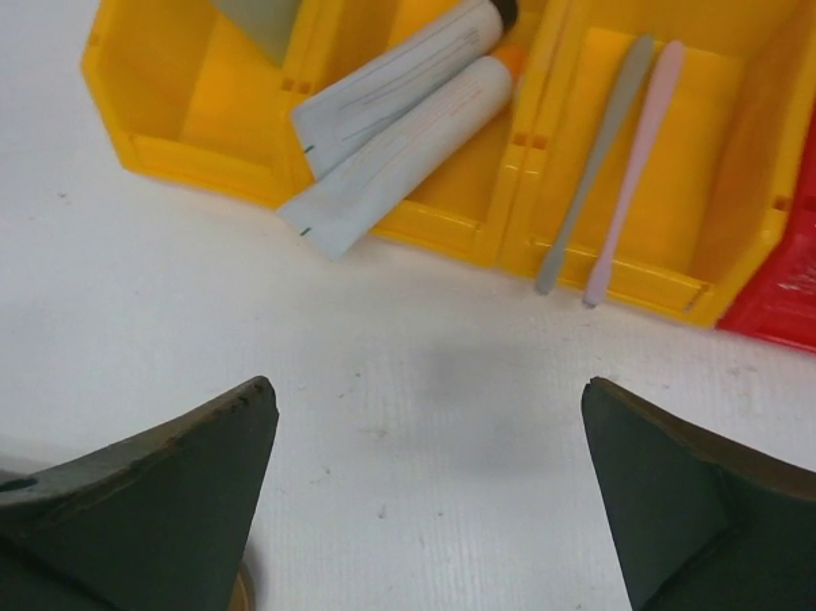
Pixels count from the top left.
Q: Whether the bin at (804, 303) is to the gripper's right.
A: Yep
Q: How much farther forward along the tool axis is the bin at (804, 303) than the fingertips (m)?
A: Approximately 0.090 meters.
